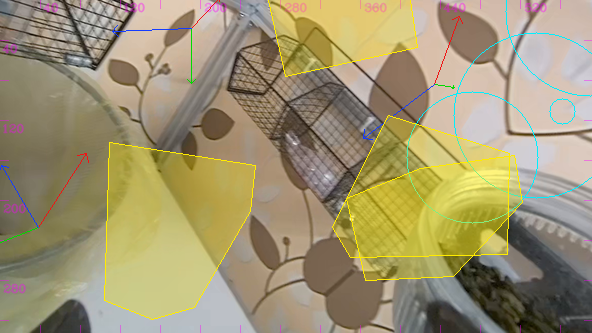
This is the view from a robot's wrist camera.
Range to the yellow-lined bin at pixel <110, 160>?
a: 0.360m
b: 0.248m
a: 0.360m
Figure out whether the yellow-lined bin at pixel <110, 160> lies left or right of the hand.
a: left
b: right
a: left
